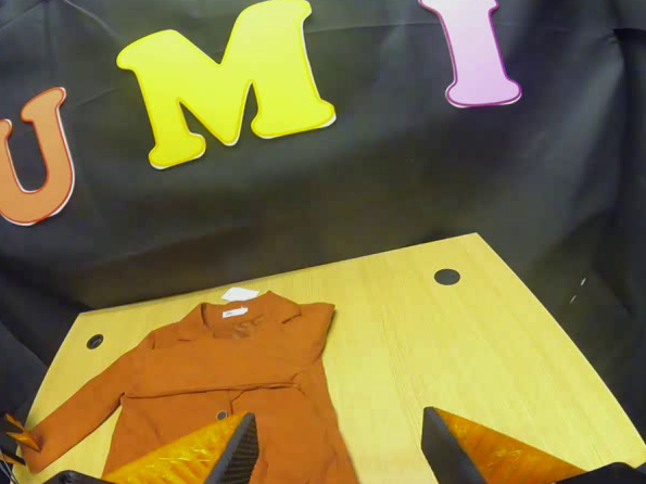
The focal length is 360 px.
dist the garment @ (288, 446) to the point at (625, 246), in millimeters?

Just about 933 mm.

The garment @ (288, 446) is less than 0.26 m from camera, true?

Nope

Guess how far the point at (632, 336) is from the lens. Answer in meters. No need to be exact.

Depth: 0.63 m.

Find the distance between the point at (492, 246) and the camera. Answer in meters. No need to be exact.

It's 0.78 m away.

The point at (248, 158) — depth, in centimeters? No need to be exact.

That's 61 cm.

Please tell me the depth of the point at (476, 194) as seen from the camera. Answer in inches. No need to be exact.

Roughly 28 in.

